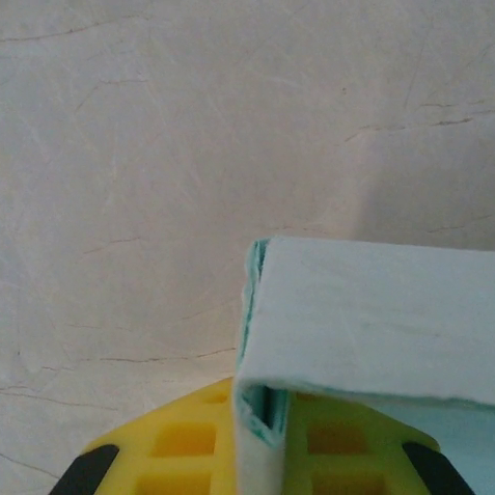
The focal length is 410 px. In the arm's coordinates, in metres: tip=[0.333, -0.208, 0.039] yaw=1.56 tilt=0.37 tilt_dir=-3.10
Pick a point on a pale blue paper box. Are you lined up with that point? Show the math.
Pale blue paper box: pixel (416, 318)
Where the gripper would land: (258, 366)
Offset right in the image: about 0.030 m
Offset up in the image: about 0.024 m
Image right, in the arm's axes = (cos(yaw), sin(yaw)) = (cos(1.56), sin(1.56)) = (0.011, 1.000)
Image up, in the arm's axes = (-sin(yaw), cos(yaw)) = (-1.000, 0.011)
Move = offset right * image right + offset up * image up = 0.030 * (0.011, 1.000) + 0.024 * (-1.000, 0.011) = (-0.024, 0.030) m
Target = tip + move = (0.333, -0.208) + (-0.024, 0.030) = (0.309, -0.178) m
Length of the move = sqrt((-0.024)^2 + 0.030^2) = 0.038 m
Lined up (within 0.02 m)? 0.038 >= 0.02, so no
